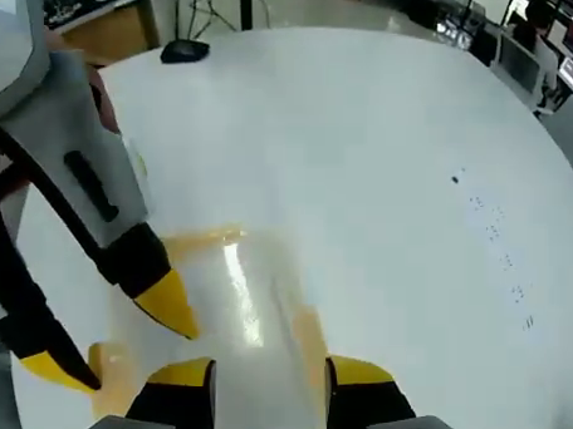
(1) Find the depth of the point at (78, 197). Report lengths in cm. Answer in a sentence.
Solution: The distance between the lens and the point at (78, 197) is 6.7 centimeters.
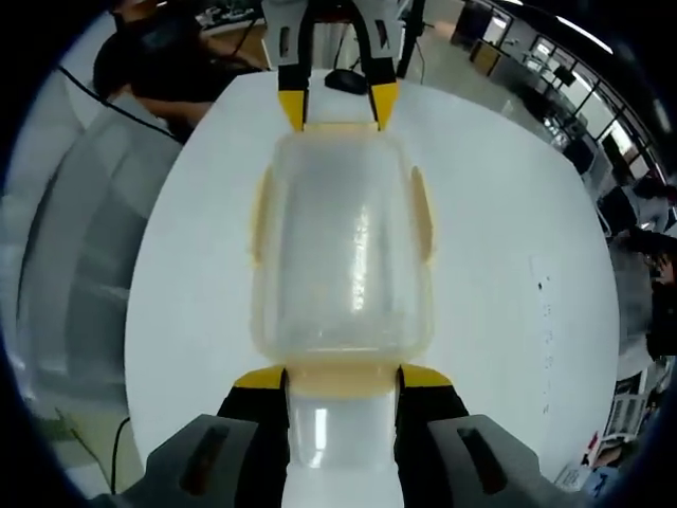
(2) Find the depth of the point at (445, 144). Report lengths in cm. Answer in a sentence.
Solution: The distance between the lens and the point at (445, 144) is 32.0 centimeters.
